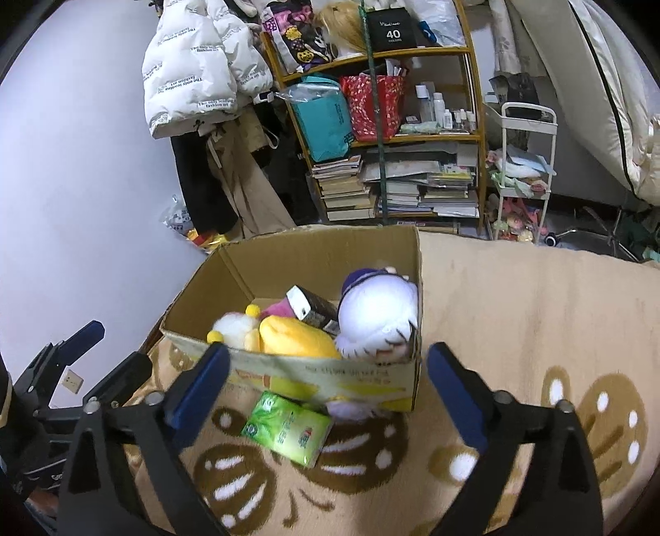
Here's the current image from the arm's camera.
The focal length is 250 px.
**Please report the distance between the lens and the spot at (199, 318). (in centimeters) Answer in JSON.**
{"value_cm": 27.2}

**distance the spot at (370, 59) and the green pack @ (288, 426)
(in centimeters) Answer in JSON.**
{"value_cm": 91.4}

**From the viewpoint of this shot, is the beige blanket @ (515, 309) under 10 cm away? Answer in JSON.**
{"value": false}

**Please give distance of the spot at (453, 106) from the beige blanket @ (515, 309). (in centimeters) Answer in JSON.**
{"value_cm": 95.3}

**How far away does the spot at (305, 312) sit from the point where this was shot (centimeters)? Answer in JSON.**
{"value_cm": 25.0}

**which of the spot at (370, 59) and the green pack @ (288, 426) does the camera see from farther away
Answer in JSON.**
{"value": "spot at (370, 59)"}

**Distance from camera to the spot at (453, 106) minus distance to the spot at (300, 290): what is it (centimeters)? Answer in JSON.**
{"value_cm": 51.7}

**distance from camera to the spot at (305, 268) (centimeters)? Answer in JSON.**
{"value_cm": 30.4}

